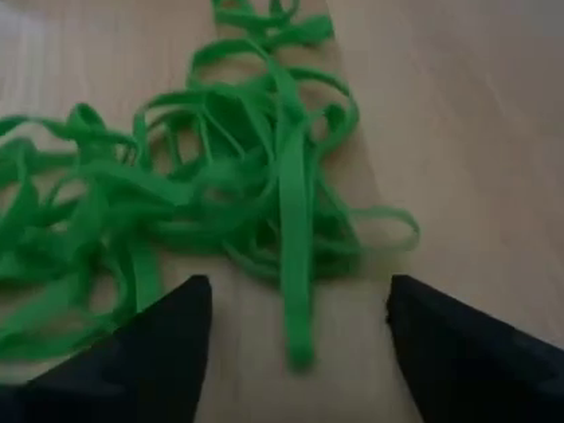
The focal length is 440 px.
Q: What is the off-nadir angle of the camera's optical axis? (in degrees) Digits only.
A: 30
